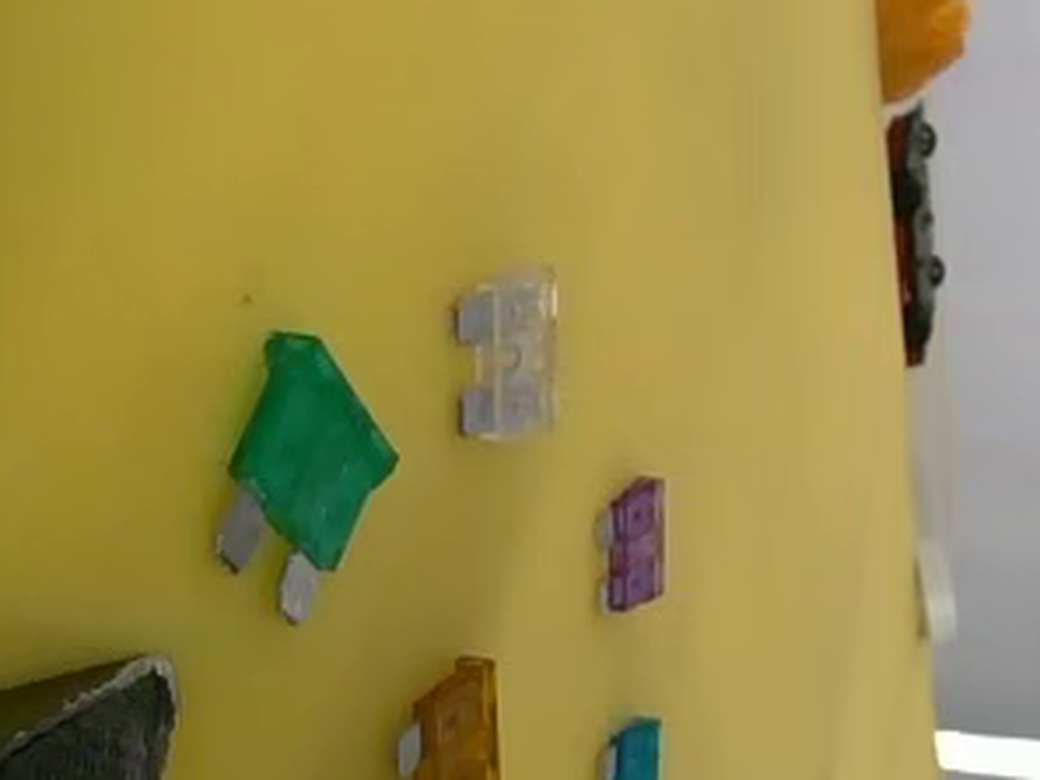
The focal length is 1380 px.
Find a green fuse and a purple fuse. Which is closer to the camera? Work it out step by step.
Green fuse: at (313, 452), depth ≈ 11.9 cm
Purple fuse: at (632, 529), depth ≈ 20.4 cm
Comparison: 11.9 < 20.4
Closer: green fuse
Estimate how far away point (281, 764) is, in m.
0.122
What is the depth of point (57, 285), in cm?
9.4
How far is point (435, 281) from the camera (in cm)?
14.4
